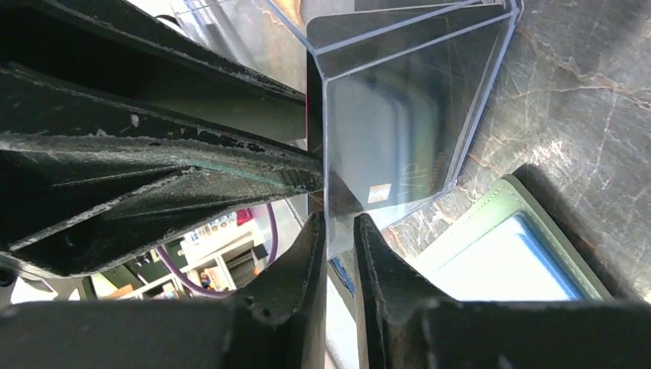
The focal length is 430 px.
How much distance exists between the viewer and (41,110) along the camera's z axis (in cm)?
8.4

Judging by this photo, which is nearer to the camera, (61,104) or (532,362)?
(532,362)

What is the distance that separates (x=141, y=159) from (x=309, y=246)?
0.045m

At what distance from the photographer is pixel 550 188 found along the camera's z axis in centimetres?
13.0

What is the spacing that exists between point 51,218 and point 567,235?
0.481 feet

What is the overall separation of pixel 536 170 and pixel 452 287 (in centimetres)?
9.5

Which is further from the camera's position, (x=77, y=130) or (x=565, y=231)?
(x=565, y=231)

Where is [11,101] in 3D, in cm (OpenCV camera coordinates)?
(-5.8, -1.6, 8.1)

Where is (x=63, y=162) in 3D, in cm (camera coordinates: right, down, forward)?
(-6.1, -0.5, 10.2)

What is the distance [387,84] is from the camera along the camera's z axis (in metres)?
0.106

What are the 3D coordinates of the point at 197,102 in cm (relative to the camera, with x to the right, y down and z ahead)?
(-3.5, -2.3, 11.9)

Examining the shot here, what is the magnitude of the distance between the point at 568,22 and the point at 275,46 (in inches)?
9.40

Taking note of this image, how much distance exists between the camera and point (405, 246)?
0.828ft

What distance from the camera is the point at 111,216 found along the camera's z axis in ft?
0.402

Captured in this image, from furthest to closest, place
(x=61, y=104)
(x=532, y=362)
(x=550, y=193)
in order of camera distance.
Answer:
(x=550, y=193)
(x=61, y=104)
(x=532, y=362)

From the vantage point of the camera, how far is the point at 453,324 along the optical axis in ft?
0.107

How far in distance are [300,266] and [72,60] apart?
0.242 feet

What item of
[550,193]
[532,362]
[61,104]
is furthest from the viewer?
[550,193]

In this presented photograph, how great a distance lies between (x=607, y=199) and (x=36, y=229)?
0.148 metres

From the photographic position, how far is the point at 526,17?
4.42 inches

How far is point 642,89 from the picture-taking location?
9.2cm

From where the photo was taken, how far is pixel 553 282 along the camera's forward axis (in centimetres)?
14.3

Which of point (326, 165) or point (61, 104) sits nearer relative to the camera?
point (61, 104)
